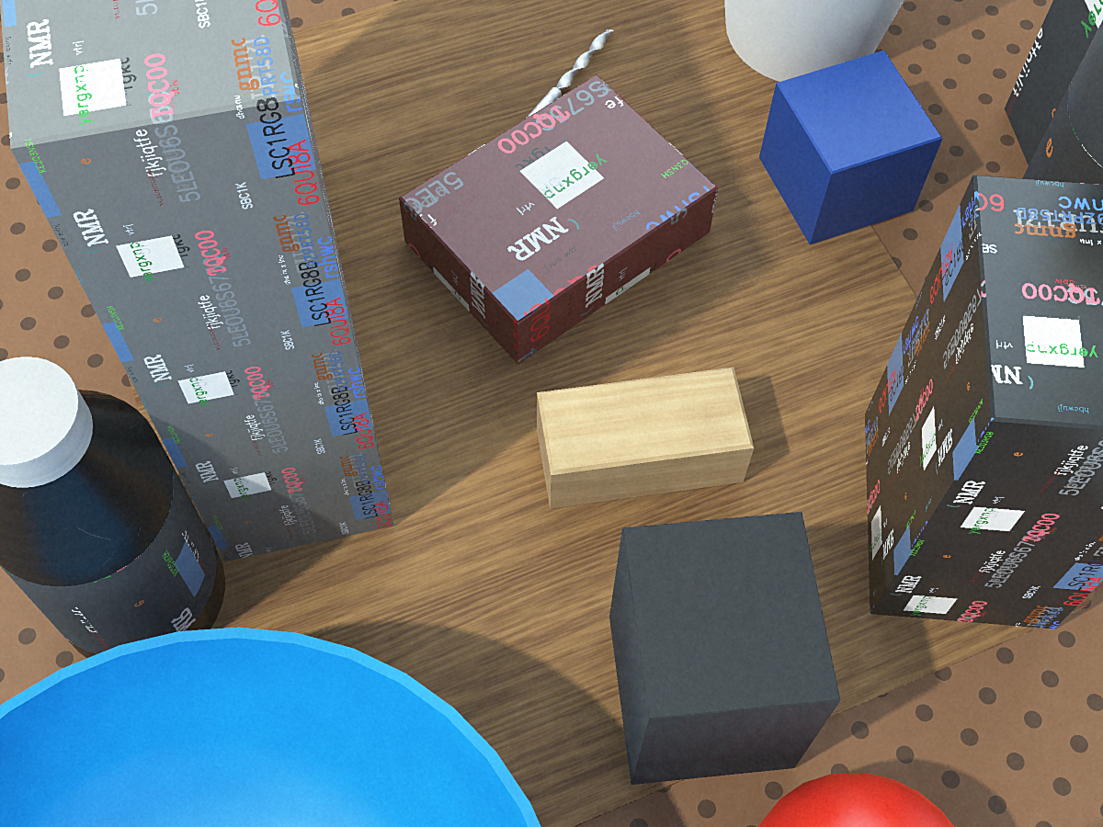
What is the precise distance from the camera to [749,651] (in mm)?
368

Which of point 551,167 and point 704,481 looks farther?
point 551,167

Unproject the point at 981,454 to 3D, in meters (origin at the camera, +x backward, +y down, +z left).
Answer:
(-0.347, 0.010, -0.107)

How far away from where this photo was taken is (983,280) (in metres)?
0.350

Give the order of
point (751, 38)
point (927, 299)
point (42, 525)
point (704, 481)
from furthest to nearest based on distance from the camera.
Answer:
point (751, 38)
point (704, 481)
point (927, 299)
point (42, 525)

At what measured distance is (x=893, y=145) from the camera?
486mm

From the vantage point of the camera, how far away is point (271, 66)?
278 mm

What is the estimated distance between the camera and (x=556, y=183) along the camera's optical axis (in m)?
0.495

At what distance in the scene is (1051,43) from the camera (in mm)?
506

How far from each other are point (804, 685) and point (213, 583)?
7.39 inches

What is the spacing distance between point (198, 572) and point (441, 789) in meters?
0.100

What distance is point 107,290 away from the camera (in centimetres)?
31.4

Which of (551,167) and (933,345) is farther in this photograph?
(551,167)

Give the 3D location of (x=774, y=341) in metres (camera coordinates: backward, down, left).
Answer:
(-0.499, -0.026, -0.080)

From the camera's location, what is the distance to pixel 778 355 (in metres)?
0.496

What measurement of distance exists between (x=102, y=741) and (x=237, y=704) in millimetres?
38

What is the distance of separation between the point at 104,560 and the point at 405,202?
18.1 centimetres
